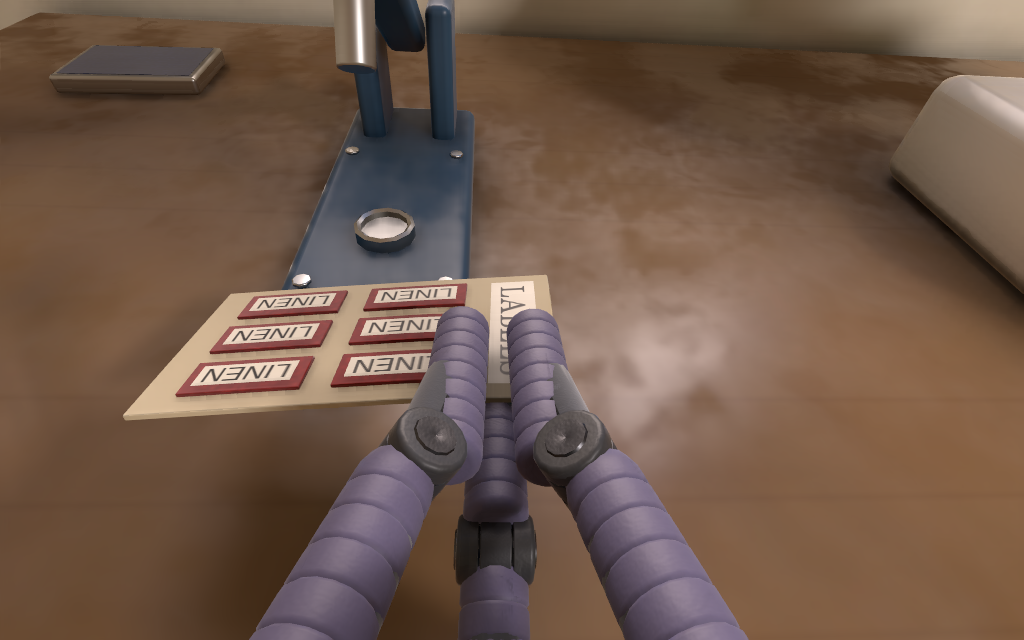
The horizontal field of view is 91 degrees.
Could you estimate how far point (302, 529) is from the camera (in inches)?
6.32

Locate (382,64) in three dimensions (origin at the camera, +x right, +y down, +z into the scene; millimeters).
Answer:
(-76, -150, 296)

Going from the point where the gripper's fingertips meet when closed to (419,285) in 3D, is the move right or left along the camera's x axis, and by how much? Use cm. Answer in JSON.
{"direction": "left", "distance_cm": 2.8}

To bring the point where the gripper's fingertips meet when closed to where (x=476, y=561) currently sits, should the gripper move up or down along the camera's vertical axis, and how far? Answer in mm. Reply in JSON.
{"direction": "down", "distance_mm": 36}

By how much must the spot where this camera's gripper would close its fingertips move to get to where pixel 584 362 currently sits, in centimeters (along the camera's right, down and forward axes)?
(3.5, 0.6, 8.7)

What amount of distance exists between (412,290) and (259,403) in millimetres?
58

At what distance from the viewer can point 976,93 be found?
28.6cm

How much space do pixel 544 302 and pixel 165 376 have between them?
0.108 metres

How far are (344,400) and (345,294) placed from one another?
0.173 feet

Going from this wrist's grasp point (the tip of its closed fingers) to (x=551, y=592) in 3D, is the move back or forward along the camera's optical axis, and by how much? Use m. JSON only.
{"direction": "forward", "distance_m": 0.022}

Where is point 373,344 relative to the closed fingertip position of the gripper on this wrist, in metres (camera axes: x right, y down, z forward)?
(-0.036, -0.005, 0.013)

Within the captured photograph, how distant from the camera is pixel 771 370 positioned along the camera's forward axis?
21.9 cm

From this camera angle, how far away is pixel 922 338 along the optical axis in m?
0.239

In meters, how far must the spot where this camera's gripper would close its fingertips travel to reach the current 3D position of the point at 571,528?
0.071

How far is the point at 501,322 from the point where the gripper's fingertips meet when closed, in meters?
0.023

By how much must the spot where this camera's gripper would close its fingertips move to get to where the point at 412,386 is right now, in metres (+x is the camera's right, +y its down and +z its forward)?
(-0.021, 0.005, -0.003)

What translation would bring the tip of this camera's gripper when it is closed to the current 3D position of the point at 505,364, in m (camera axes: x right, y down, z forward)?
(0.002, 0.000, 0.004)

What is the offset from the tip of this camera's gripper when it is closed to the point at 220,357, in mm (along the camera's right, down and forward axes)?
(-79, -2, 13)

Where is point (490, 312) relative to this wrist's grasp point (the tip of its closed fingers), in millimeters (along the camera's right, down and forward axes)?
(-3, -14, 25)

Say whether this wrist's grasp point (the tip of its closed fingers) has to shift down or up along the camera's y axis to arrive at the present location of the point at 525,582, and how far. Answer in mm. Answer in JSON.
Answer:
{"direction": "down", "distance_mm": 40}
